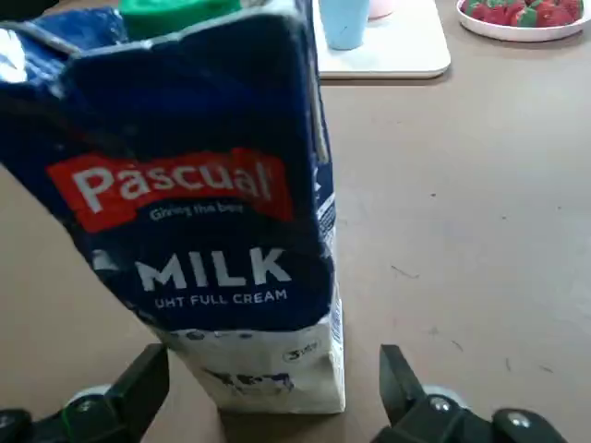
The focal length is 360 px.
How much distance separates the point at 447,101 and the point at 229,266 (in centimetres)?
39.0

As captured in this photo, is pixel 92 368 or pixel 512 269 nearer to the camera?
pixel 92 368

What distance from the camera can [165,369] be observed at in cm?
13.6

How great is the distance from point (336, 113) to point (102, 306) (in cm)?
30.2

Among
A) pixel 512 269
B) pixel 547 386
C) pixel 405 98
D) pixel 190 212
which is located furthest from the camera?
pixel 405 98

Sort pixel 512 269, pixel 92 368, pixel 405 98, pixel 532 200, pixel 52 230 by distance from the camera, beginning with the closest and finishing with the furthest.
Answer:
pixel 92 368 → pixel 512 269 → pixel 532 200 → pixel 52 230 → pixel 405 98

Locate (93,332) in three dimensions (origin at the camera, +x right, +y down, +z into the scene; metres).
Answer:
(-0.139, 0.075, 0.243)

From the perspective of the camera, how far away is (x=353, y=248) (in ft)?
0.896

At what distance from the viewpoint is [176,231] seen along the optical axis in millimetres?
89

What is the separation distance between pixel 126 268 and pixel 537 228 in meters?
0.289

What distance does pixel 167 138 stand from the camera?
68 mm

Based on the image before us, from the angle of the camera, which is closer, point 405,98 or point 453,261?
point 453,261

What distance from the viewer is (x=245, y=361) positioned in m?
0.132

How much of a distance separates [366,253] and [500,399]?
0.121m

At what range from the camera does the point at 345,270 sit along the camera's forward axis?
0.261 meters

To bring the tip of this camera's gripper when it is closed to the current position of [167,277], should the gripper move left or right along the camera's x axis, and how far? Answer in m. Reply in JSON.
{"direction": "left", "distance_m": 0.028}

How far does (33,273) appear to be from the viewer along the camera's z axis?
0.928 ft

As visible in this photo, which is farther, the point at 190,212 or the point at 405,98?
the point at 405,98

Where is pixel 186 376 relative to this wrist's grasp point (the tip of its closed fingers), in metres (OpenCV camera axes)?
(-0.059, 0.040, 0.063)

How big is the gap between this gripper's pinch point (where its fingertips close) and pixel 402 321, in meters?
0.107

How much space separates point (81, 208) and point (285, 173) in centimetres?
4.8

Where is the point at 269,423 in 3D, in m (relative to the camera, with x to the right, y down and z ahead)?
(-0.015, 0.111, 0.196)

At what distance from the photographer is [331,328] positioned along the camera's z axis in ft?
0.437

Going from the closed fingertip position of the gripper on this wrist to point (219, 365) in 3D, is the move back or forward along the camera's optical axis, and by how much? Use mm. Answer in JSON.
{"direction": "back", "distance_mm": 21}

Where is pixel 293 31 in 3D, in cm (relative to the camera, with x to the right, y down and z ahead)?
(-0.1, -2.8, 5.3)

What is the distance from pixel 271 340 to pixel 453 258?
185 millimetres

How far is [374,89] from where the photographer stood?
0.436 metres
